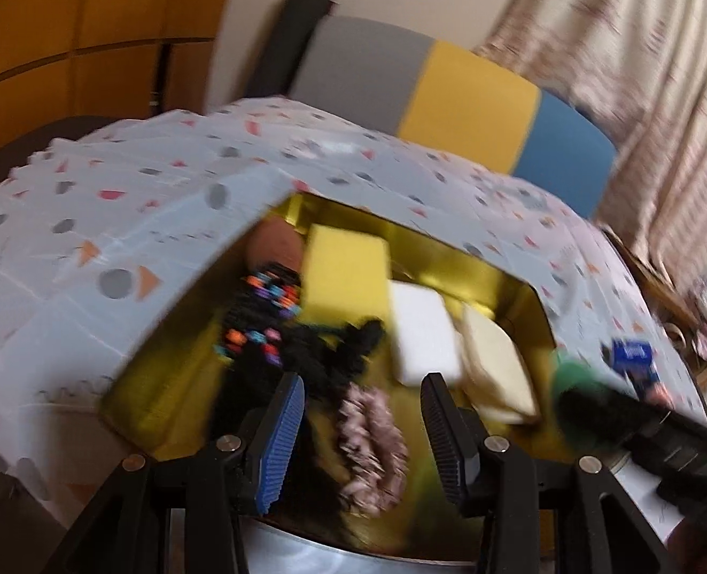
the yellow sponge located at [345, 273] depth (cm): 25.7
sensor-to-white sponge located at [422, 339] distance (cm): 23.9
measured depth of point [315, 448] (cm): 17.1
